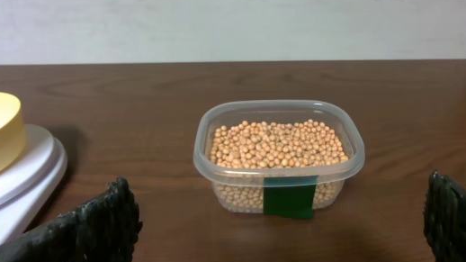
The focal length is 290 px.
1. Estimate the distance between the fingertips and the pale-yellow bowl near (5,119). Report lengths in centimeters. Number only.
32
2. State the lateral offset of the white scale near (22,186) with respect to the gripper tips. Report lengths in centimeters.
24 left
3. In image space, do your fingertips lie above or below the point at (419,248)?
Above.
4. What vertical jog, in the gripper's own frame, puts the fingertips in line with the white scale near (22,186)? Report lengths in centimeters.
11 down
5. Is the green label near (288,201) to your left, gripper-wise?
Nope.
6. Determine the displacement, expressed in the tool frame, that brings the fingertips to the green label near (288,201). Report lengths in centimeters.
1 right, then 12 down, then 14 forward
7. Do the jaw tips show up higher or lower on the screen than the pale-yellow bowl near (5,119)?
Lower.
